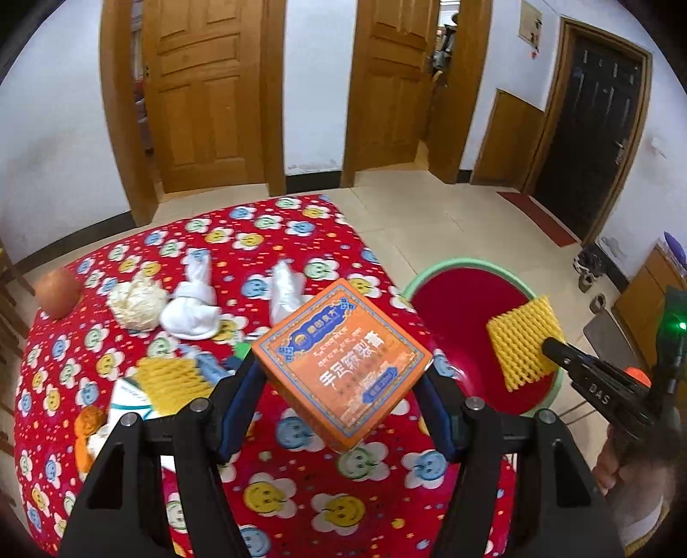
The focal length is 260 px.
I'd like the distance from the camera to the point at [553, 239]. I need it in meters. No need to be exact. Format: JSON
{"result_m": 1.5}
Estimate how far from the lens the point at [297, 207] is. I need it in meters. No need to be exact. Format: JSON
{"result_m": 0.4}
Please report how much more distance separates the camera from the point at [282, 106] than from the orange square cardboard box seen at [341, 365]. I need it in meters. No need to be exact. Format: JSON
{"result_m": 1.0}
